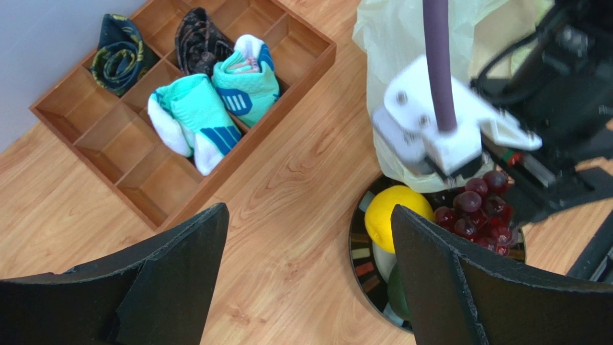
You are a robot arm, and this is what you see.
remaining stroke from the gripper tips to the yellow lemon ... 13.8 cm
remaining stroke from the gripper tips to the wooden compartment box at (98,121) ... 23.9 cm
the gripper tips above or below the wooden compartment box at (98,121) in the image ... Below
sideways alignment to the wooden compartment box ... Left: 28.8 cm
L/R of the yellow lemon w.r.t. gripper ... Right
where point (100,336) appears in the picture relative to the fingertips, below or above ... Below
